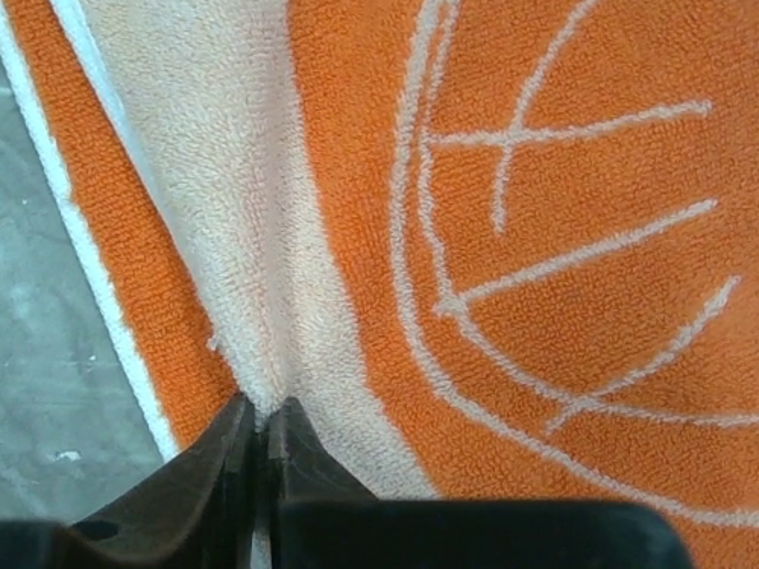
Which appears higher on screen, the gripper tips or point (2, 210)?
point (2, 210)
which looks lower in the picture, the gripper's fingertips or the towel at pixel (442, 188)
the gripper's fingertips
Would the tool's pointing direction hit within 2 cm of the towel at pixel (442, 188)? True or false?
false
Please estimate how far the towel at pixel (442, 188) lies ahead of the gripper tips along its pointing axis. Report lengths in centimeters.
4.2
